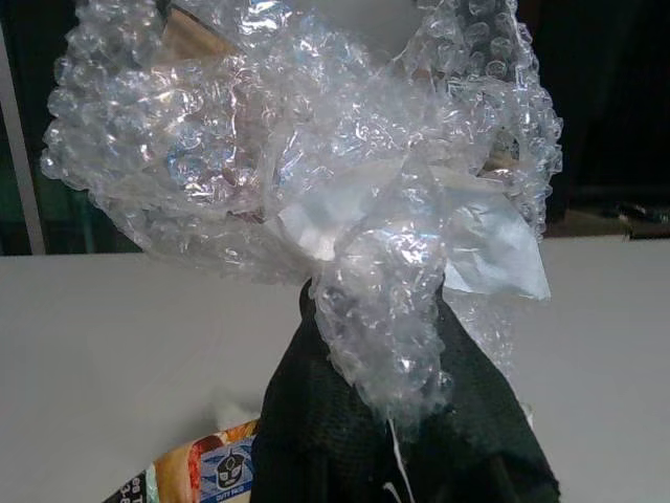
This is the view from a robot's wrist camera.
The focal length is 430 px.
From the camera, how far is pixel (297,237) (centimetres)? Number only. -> 7.9
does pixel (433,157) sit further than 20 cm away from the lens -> No.
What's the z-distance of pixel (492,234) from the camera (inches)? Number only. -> 3.9
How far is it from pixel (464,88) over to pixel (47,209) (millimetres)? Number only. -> 1336
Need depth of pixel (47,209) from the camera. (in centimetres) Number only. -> 115.1
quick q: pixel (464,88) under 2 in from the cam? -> No.
